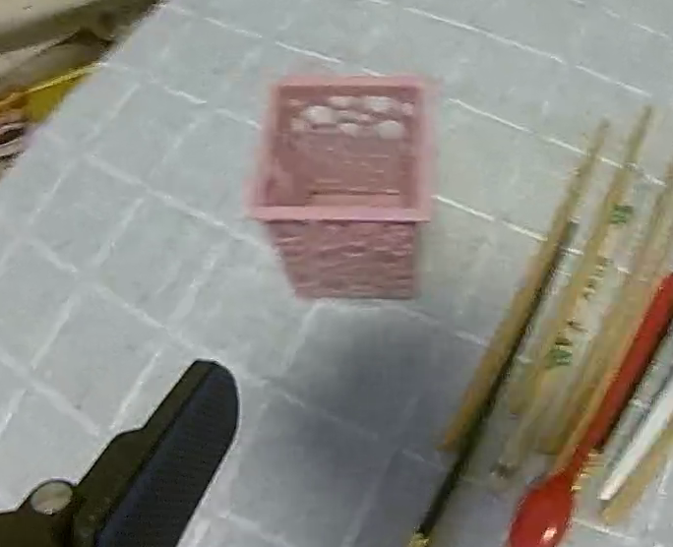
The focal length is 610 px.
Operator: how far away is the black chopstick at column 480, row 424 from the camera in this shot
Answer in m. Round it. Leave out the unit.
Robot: 0.30
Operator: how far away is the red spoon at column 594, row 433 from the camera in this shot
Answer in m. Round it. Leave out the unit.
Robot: 0.28
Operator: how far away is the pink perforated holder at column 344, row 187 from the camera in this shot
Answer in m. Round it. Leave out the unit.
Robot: 0.35
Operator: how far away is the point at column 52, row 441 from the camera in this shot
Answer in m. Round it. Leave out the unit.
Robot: 0.32
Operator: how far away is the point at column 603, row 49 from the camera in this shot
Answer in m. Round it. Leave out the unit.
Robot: 0.40
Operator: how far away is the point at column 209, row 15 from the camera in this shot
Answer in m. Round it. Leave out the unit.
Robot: 0.45
